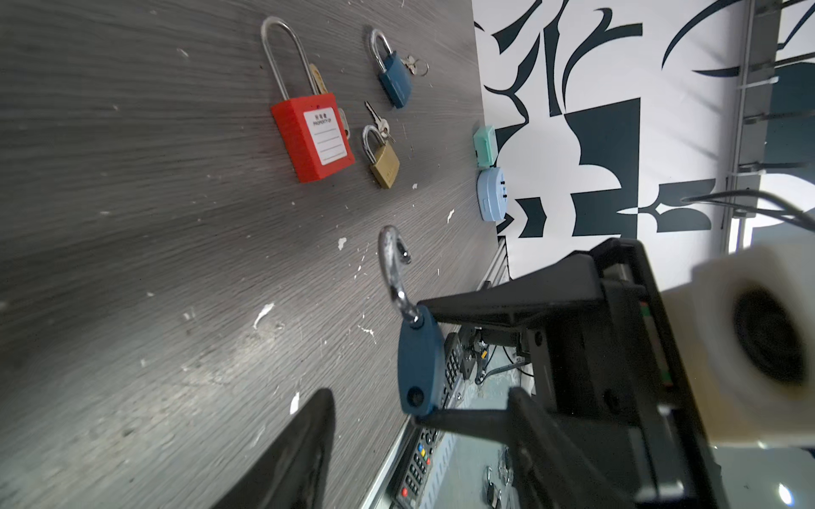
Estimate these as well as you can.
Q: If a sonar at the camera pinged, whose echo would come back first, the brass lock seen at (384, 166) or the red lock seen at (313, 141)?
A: the red lock
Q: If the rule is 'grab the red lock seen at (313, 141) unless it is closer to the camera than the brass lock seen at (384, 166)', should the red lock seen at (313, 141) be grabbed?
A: no
